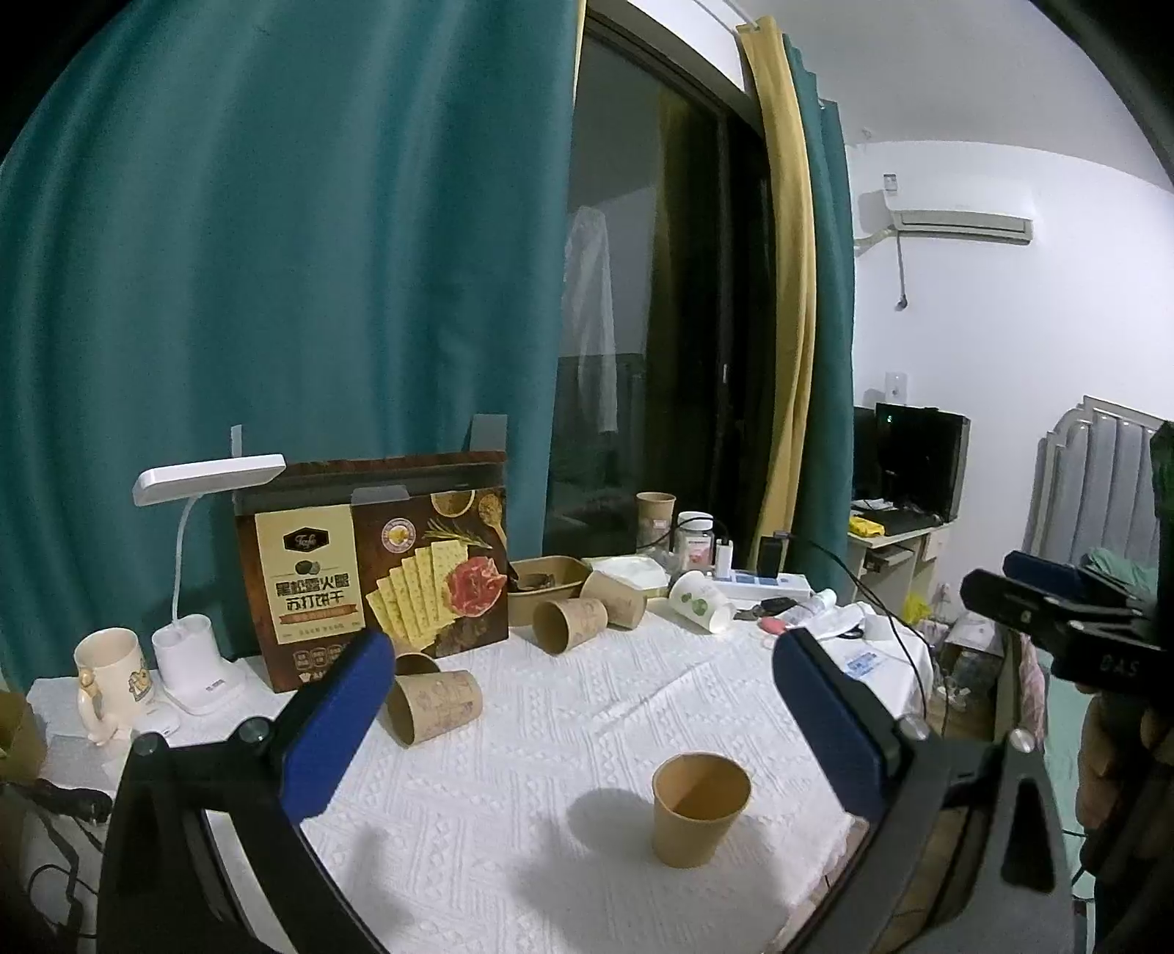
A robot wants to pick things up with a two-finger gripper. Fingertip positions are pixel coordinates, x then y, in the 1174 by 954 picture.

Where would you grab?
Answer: [[637, 795], [751, 821]]

